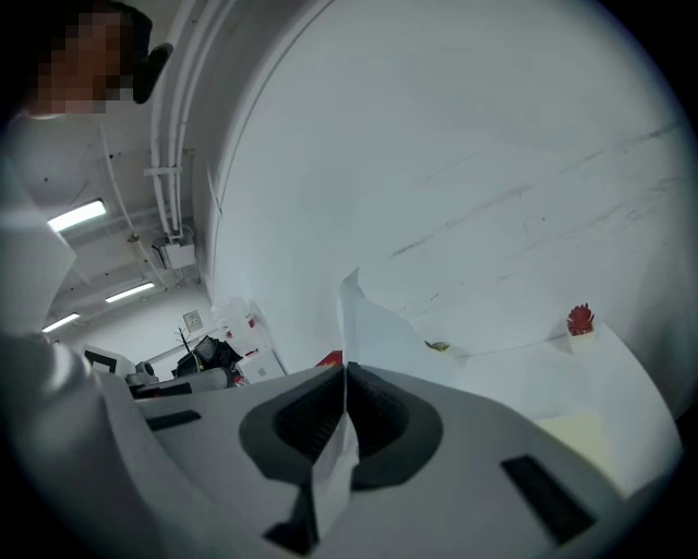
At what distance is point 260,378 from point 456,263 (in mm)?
1476

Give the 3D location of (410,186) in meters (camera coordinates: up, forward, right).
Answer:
(0.211, 0.321, 0.139)

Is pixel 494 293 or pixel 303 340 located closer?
pixel 494 293

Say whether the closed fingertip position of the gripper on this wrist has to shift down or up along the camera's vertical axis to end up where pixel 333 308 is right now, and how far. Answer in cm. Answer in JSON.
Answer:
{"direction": "down", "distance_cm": 4.6}

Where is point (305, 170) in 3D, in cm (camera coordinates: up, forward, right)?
(38.0, 49.4, -14.3)

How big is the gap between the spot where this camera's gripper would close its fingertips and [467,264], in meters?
0.329

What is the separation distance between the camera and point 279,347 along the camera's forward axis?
1.101 meters

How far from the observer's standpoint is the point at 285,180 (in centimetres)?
57.1

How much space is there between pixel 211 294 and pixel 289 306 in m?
3.846

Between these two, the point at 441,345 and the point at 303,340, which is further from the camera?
the point at 303,340

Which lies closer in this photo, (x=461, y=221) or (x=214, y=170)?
(x=461, y=221)

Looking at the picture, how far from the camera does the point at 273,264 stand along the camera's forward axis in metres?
0.799

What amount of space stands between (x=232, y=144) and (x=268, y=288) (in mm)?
1085

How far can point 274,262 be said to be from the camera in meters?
0.785

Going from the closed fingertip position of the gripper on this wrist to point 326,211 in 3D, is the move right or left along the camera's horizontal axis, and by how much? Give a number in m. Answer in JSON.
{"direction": "left", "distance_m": 0.058}

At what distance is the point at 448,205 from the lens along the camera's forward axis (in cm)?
28.6

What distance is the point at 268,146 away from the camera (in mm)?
583

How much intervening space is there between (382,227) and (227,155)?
1.425 meters

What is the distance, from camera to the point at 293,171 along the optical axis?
0.529m

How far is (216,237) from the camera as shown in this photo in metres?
1.561

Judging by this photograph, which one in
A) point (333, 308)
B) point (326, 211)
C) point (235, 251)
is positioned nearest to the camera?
point (326, 211)

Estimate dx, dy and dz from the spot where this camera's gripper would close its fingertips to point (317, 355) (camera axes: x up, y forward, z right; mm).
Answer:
(-315, 665, -141)

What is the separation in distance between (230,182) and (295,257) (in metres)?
0.948

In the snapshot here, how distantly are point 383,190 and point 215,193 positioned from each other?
5.850 feet

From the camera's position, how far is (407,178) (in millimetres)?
319

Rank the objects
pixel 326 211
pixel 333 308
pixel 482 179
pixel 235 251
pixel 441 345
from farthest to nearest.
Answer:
pixel 235 251 > pixel 333 308 > pixel 326 211 > pixel 441 345 > pixel 482 179

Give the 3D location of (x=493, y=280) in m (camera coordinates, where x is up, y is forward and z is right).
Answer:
(0.003, 0.268, 0.294)
